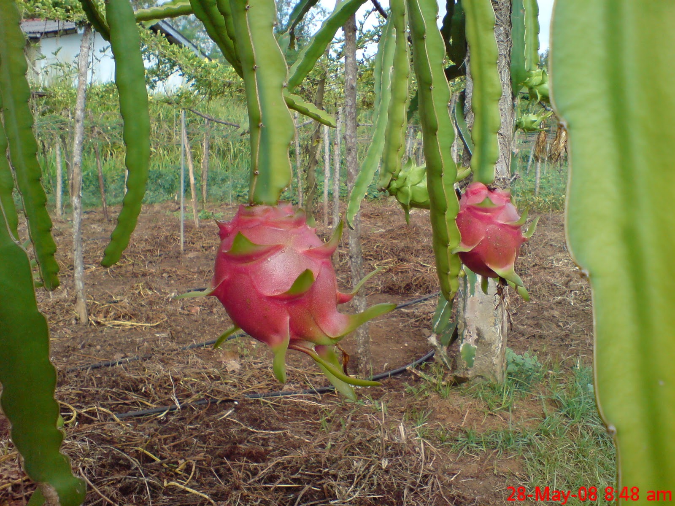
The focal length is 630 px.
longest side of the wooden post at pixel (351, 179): 6 feet
